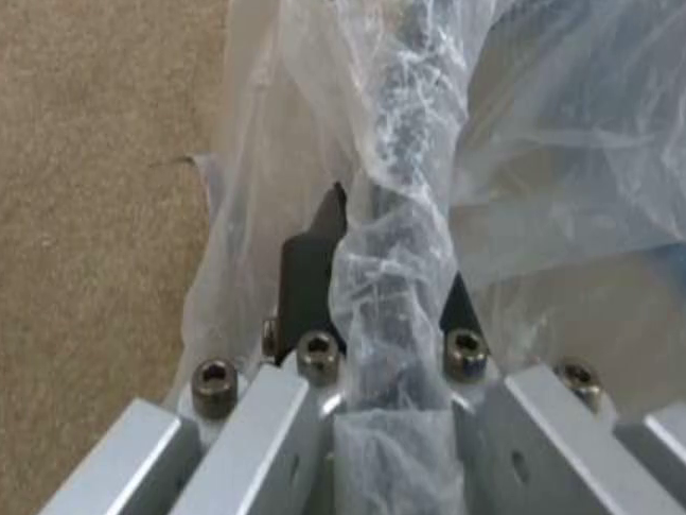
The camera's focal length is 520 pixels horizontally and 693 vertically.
### Next, the distance between the spot at (176,202) and the spot at (1,414). Use meters. No need to be exact.
Roughly 0.14 m in a straight line.

### Need the closer of the spot at (264,463) and the spot at (94,112) to the camera.
the spot at (264,463)

### What is the depth value of the spot at (176,202)? Use meters. No need to be exact.
Roughly 0.35 m.

### Depth reading at the spot at (175,207)? Use meters. No need to be exact.
The camera is 0.35 m from the spot at (175,207).

### How far is the spot at (112,375) from where the picture was taken? Use meters. No need to be exact.
The spot at (112,375) sits about 0.32 m away.

### the depth at the spot at (1,414)? Use meters. No need to be exact.
0.29 m from the camera.

### How far are the spot at (175,207) and the spot at (112,375) from each other? Use meters. No need to be exact.
The distance is about 0.09 m.

